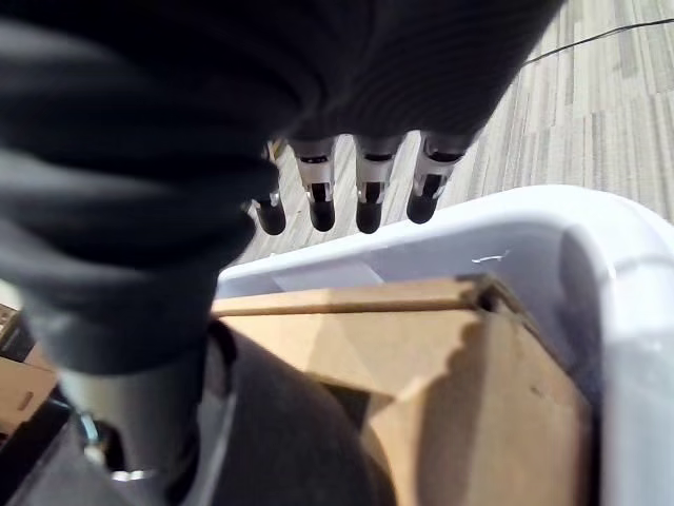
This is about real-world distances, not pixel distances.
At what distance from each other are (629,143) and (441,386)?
77.8 centimetres

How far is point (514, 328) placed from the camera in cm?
8.5

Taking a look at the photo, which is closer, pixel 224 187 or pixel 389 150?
pixel 224 187

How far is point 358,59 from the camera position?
6.1 cm

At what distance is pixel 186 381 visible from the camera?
64 millimetres

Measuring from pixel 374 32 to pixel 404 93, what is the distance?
0.065 feet

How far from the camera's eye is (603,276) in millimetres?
142

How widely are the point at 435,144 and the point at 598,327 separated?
11.5 centimetres

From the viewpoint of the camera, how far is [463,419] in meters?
0.097

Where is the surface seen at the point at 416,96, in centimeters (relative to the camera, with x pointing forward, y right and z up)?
(7.6, 2.2, 3.9)

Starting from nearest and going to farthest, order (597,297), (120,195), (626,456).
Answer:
(120,195) < (626,456) < (597,297)

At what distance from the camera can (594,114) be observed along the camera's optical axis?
66.2 cm

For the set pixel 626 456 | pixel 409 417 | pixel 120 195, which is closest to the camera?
pixel 120 195

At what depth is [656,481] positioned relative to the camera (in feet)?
0.328

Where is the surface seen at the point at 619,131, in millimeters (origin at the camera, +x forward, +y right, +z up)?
(616, 556, 256)

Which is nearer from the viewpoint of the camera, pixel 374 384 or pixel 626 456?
pixel 374 384

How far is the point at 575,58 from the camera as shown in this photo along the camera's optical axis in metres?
0.741

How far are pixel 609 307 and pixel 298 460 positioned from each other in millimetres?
137

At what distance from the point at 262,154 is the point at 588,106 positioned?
2.900 ft

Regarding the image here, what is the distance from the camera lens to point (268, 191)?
66mm

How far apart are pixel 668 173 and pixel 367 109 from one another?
0.730 m

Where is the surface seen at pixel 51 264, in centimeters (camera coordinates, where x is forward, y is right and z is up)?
(4.8, -3.9, 0.1)

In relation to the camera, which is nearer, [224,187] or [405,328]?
[224,187]
